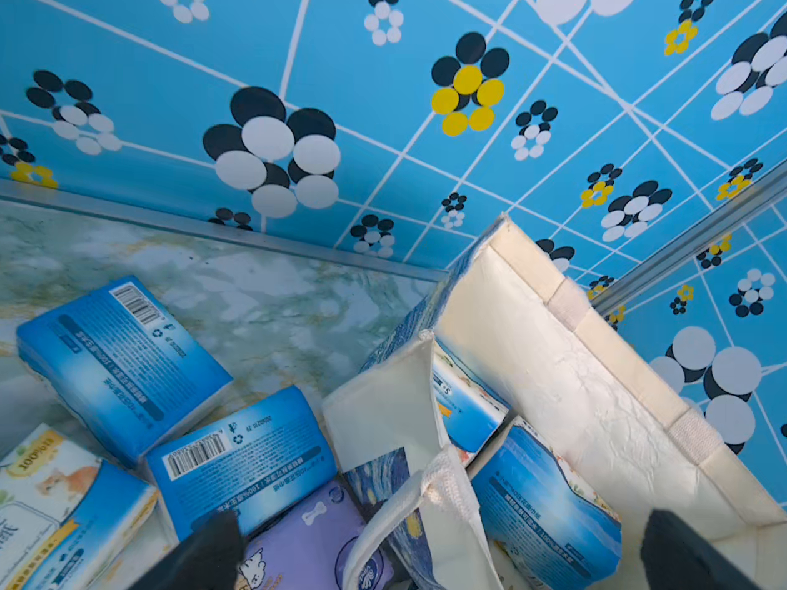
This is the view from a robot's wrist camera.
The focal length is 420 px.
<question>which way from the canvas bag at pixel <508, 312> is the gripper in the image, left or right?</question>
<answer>Left.</answer>
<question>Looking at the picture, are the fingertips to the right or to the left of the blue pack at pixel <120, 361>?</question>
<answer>Right.</answer>
